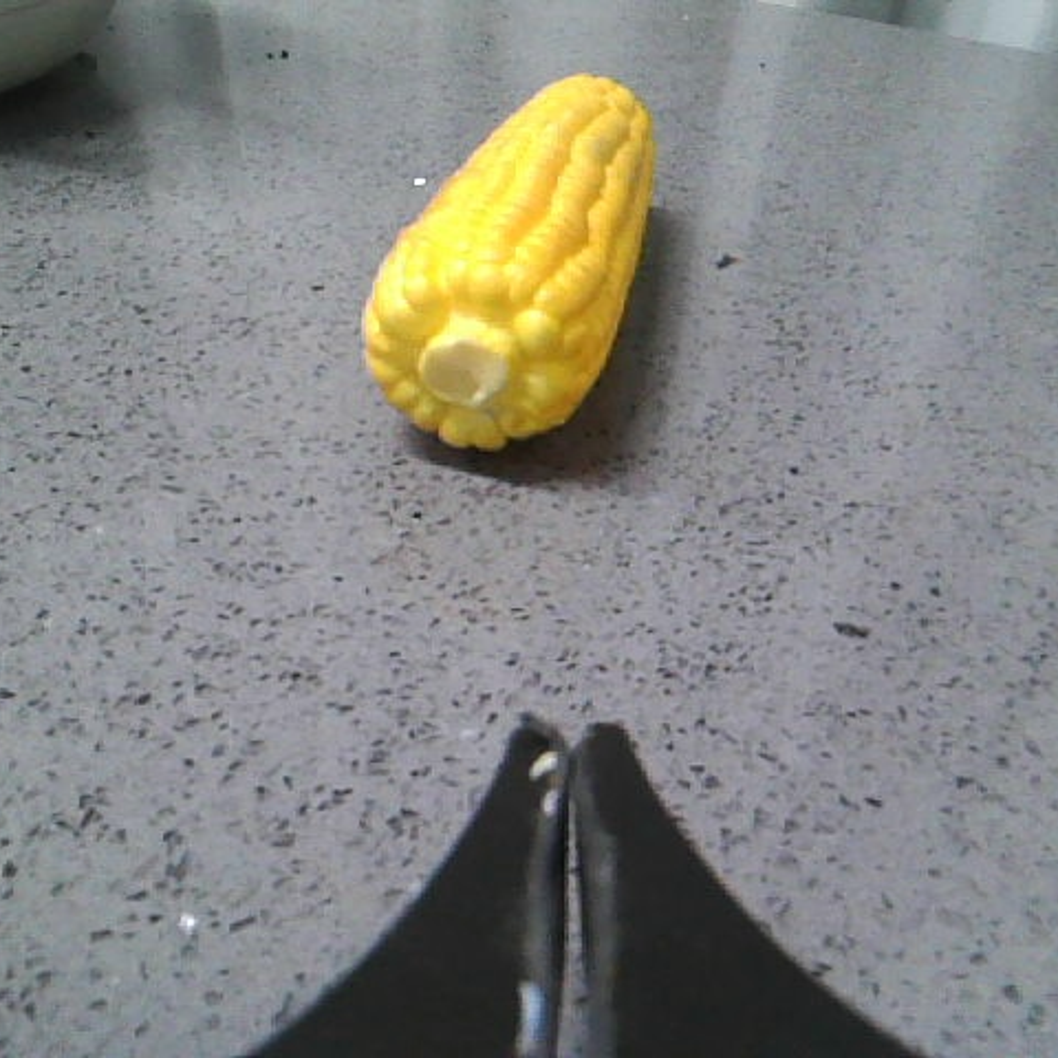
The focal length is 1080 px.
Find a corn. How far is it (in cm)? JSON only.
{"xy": [514, 252], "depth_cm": 20.7}
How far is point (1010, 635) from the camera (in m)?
0.203
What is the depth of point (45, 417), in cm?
22.4
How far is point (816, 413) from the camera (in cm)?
25.9
